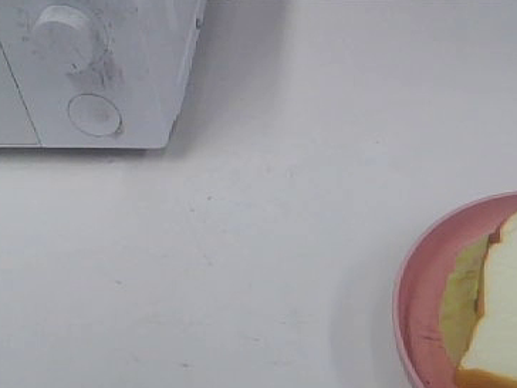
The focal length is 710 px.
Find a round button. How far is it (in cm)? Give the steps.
Location: (94, 112)
Edges: (68, 115), (120, 115)
Apparent size = 120 - 68 = 52 px
True size: about 3.6 cm
Depth = focal length * true size / apparent size = 710 * 3.6 / 52 = 49.2 cm
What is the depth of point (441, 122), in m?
0.570
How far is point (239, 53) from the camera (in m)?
0.637
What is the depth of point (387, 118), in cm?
57.5
